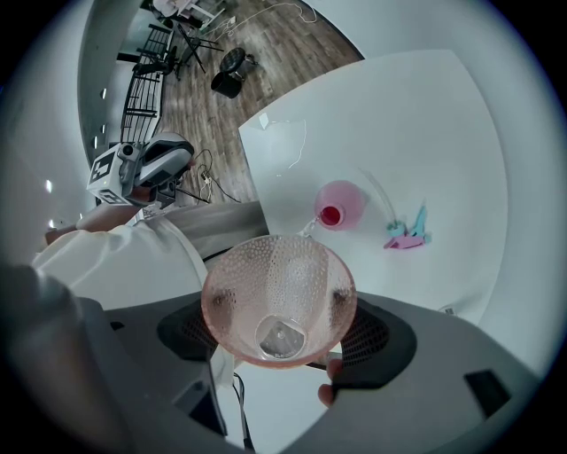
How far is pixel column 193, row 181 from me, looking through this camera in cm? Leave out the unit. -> 187
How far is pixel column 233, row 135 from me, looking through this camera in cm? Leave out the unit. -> 129
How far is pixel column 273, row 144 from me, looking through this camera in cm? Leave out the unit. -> 29
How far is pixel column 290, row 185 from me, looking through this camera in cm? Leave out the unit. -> 30
